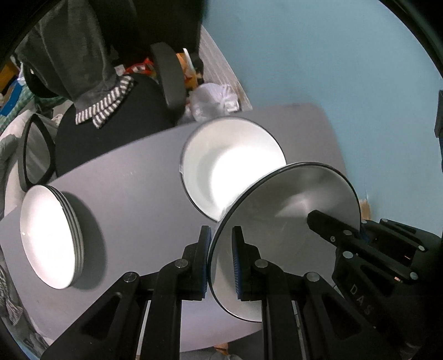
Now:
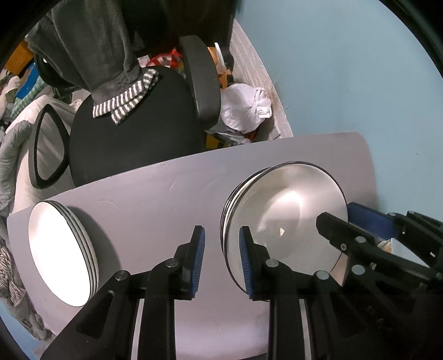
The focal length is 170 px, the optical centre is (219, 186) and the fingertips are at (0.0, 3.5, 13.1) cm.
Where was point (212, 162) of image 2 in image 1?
[178, 135]
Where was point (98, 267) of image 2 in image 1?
[84, 246]
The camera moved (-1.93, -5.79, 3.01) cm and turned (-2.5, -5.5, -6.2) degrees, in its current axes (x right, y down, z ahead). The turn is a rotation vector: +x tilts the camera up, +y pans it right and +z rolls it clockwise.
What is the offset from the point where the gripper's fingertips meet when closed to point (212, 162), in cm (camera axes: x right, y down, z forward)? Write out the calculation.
Match in image 1: (178, 135)
Lens distortion: small
With the camera's turn undone = (178, 135) rotated by (2.5, 5.5, 6.2) degrees = (201, 124)
Shift in y = 124 - 162 = -38 px
Pixels from centre = 124 - 186 = -62 px
Depth = (focal length × move down - pixels from centre × move ahead) / shift = (170 × (-5.79) - (-62) × 3.01) / (-38) = (-984.3 - (-186.62)) / (-38) = -797.68 / (-38) = 21.0 cm
Right of the camera = (x - centre x) × depth / focal length = (212 - 219) × 21.0 / 170 = -0.9 cm
Down from the camera = (y - centre y) × depth / focal length = (162 - 186) × 21.0 / 170 = -3.0 cm
Offset = (right, down, depth) - fingertips = (-0.9, -3.0, 21.0) - (0.0, 3.5, 13.1) = (-0.9, -6.5, 7.9) cm
Would the fingertips close on that exact spot? no
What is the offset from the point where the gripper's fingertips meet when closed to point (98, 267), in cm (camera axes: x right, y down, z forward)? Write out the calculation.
Match in image 1: (84, 246)
Lens distortion: too large to triangulate
Estimated depth ≈ 18.5 cm
Right of the camera ≈ -18.2 cm
Down from the camera ≈ 12.1 cm
Offset = (right, down, depth) - fingertips = (-18.2, 12.1, 18.5) - (0.0, 3.5, 13.1) = (-18.2, 8.6, 5.4) cm
Would the fingertips close on that exact spot? no
